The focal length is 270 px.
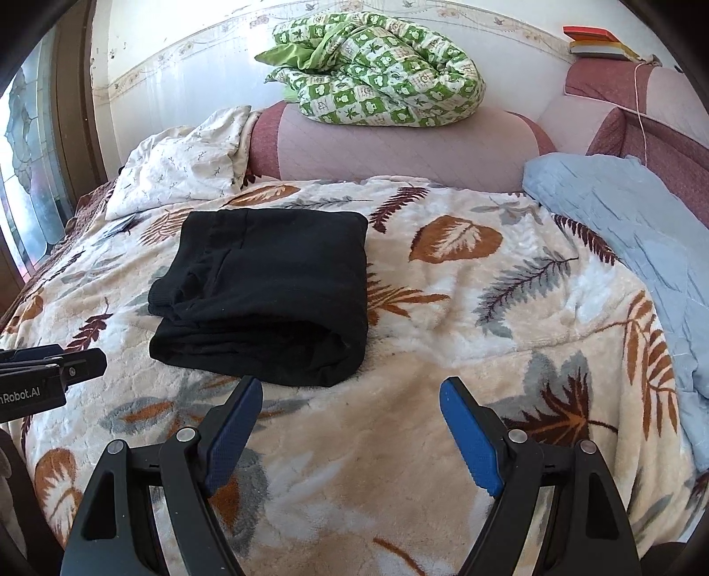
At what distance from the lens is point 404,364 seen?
6.44 inches

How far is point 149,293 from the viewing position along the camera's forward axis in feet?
0.619

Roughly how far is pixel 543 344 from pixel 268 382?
222 millimetres

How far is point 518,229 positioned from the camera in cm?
35.2

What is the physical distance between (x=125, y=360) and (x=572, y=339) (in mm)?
410

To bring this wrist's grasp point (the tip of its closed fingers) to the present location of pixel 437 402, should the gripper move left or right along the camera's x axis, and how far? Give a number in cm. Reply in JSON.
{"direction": "right", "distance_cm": 5.4}

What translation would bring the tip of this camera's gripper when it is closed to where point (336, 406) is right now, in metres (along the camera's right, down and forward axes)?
(-0.009, 0.022, 0.022)

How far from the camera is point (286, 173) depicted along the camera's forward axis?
55.9cm

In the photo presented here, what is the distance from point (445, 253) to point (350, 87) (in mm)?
418

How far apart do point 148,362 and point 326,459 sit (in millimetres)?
170

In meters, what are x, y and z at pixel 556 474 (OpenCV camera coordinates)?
(0.061, 0.050, 0.052)

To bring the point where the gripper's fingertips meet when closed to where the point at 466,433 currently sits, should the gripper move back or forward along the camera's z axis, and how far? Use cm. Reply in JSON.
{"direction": "back", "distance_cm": 4.8}

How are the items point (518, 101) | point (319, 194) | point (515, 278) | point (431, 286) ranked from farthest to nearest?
point (518, 101) → point (319, 194) → point (515, 278) → point (431, 286)

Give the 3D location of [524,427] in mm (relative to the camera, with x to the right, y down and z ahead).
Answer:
(114, 79, 139)

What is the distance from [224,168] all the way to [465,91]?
50.7 centimetres

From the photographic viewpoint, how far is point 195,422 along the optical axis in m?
0.147

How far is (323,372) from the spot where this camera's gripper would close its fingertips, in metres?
0.047

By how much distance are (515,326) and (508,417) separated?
0.302 feet

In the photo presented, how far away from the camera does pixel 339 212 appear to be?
0.879 ft

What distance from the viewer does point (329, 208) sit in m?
0.408

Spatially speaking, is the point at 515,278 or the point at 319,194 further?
the point at 319,194

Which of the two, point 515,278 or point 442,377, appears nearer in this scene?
point 442,377

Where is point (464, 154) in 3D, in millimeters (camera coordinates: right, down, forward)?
(249, -331, 493)

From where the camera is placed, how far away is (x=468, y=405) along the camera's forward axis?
88 mm

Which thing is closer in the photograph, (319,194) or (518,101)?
(319,194)

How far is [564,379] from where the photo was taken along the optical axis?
163 millimetres

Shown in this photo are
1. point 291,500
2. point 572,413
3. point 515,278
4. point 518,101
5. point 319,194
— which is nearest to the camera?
point 291,500
